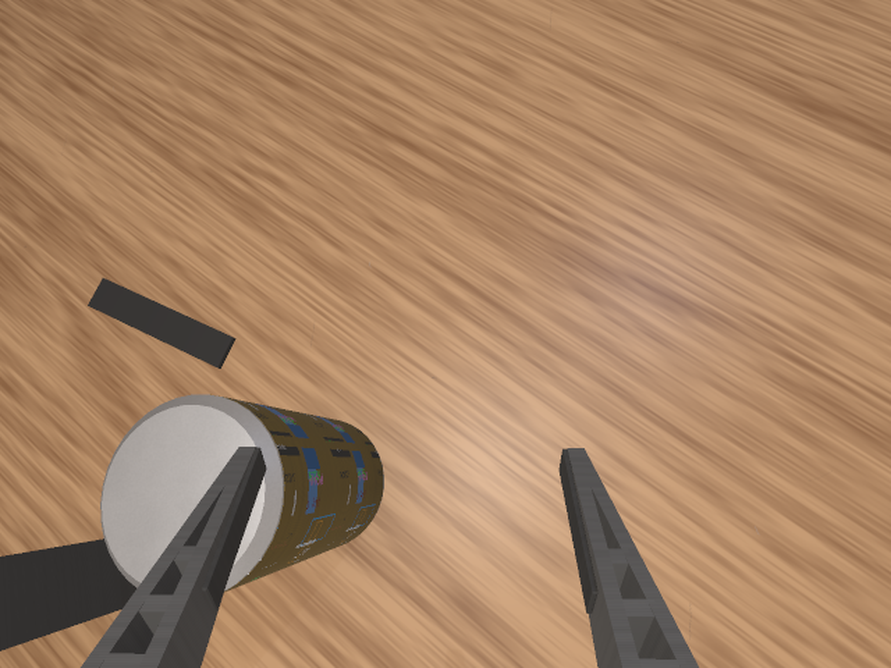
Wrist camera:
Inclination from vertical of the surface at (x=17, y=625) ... 0°
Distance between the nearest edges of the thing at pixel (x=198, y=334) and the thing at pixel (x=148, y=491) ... 6.0 centimetres
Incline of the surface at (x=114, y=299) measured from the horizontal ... 0°
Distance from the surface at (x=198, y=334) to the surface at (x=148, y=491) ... 16.1 centimetres
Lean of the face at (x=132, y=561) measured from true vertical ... 90°
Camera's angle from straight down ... 17°
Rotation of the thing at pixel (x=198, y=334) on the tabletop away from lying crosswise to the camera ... 24°
